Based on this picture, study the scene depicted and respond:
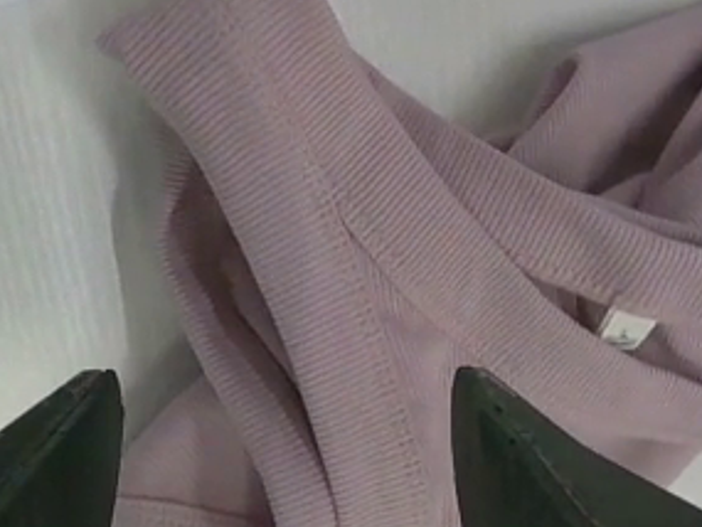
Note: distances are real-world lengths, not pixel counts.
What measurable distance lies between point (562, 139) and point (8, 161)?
0.454 ft

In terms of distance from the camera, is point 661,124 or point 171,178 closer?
point 171,178

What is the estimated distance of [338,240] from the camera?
8.55 inches

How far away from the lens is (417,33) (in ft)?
0.84

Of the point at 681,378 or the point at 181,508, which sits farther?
the point at 681,378

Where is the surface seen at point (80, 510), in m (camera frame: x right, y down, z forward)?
(-0.034, 0.031, 0.118)

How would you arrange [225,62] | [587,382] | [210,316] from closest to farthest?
[225,62], [210,316], [587,382]

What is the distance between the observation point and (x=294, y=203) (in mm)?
211

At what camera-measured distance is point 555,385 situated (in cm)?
24.3

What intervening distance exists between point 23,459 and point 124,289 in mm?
134

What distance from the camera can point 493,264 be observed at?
9.01 inches

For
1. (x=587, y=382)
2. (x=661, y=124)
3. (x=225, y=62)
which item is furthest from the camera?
(x=661, y=124)

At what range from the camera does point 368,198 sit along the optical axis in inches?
8.52

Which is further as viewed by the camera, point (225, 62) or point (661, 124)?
point (661, 124)

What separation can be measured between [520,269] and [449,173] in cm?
2.9

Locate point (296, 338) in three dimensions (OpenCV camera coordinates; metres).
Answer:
(-0.012, 0.017, 0.215)

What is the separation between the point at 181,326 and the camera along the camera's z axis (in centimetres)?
24.2

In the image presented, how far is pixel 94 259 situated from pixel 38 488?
0.445ft

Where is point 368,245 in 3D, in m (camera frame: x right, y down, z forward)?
(0.004, -0.004, 0.219)

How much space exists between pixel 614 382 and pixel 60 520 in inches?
6.64

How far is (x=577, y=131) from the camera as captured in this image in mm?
255

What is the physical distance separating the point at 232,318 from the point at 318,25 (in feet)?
0.23

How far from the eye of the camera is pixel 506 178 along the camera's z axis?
224 mm
